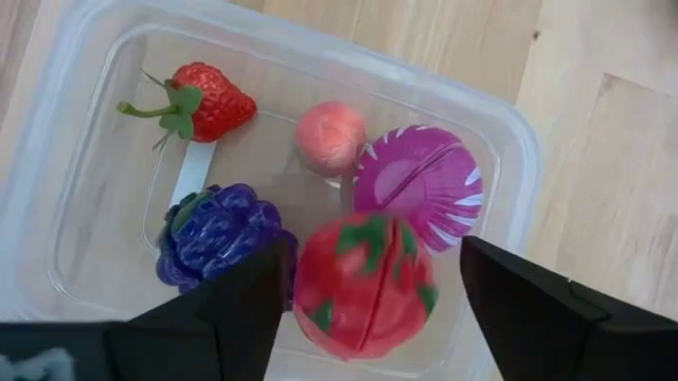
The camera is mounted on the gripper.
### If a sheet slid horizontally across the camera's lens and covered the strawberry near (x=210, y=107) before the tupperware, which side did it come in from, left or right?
right

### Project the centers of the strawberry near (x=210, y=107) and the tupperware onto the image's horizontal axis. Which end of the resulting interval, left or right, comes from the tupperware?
left

